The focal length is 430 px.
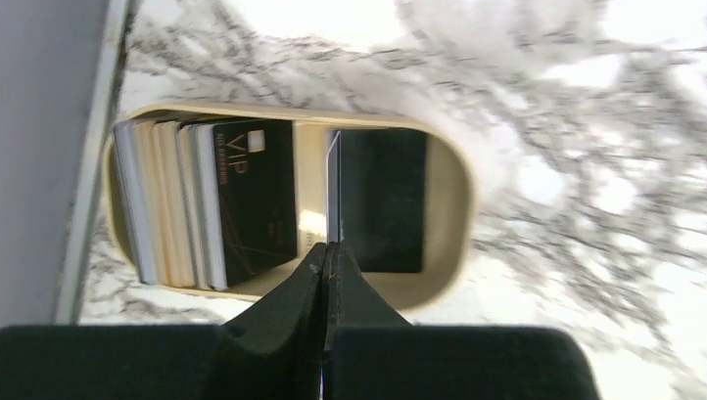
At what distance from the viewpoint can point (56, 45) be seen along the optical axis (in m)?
0.23

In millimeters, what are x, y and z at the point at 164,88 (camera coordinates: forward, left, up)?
(245, 110, 65)

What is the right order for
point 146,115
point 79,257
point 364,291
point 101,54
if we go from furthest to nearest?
point 79,257
point 101,54
point 146,115
point 364,291

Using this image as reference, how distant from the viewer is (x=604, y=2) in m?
0.22

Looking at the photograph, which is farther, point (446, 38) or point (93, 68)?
point (93, 68)

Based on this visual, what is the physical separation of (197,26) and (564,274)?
0.853 ft

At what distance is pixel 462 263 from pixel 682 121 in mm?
146

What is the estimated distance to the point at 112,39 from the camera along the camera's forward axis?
0.822 feet

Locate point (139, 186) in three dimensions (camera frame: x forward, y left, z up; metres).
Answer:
(0.205, 0.104, 0.007)

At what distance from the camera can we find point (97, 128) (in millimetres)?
268

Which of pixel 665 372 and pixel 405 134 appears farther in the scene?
pixel 665 372

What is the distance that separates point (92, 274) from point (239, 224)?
0.14 metres

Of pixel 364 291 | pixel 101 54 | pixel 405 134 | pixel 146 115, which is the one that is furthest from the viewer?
pixel 101 54

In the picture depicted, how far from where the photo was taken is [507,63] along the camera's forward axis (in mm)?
228

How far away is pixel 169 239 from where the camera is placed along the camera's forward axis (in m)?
0.21

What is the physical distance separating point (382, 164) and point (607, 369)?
202 millimetres

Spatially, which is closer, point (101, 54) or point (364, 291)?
point (364, 291)

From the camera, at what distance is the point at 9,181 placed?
0.24 metres

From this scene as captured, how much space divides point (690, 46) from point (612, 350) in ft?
0.61

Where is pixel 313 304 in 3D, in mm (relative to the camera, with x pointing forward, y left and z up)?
(90, 8, -22)

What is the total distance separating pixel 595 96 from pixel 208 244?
22.1cm

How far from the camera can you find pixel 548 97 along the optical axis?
232mm

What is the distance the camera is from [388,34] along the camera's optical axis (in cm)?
22.8
